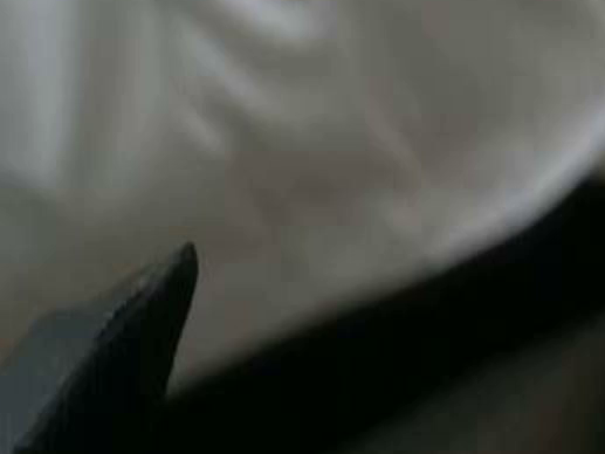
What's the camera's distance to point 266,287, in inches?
Around 8.5 inches.

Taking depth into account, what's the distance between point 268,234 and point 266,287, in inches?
About 0.8 inches, straight-line.

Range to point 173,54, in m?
Around 0.164 meters.

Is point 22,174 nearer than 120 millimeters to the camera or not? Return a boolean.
False

